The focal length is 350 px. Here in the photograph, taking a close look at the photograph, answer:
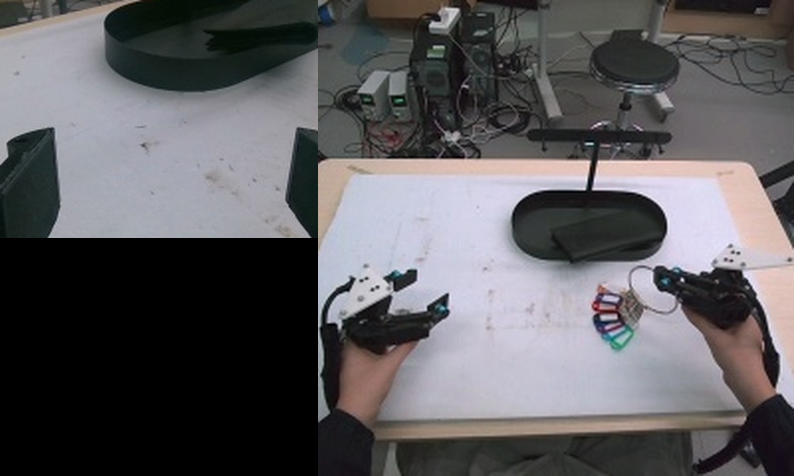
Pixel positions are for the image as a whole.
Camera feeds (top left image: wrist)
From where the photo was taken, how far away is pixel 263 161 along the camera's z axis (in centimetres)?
22.9

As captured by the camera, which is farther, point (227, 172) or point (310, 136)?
point (227, 172)

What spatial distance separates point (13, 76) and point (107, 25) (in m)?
0.10

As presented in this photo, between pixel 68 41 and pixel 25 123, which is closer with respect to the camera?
pixel 25 123

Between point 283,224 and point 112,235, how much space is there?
91 millimetres

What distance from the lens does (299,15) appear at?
31.8 cm

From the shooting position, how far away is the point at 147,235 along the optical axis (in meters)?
0.18

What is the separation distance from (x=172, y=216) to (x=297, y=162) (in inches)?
3.80

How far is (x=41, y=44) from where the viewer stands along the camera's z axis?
14.61 inches

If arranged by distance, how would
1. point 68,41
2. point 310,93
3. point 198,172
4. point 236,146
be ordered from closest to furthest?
point 198,172 < point 236,146 < point 310,93 < point 68,41

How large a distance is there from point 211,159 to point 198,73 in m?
0.09

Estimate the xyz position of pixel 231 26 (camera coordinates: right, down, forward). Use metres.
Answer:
(0.063, -0.081, 0.319)

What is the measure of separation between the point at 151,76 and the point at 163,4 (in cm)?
15.3

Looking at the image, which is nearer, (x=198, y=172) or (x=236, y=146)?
(x=198, y=172)

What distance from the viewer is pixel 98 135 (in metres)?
0.24

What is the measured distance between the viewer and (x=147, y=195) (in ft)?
0.66

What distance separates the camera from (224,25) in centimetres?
32.8

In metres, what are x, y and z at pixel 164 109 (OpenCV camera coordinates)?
(0.004, -0.007, 0.275)

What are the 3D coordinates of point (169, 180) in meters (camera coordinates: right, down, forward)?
(0.006, 0.037, 0.210)

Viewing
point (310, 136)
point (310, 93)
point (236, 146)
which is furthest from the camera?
point (310, 93)

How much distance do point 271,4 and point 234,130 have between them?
0.706ft

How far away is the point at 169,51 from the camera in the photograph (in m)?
0.36

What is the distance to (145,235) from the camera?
0.579 feet
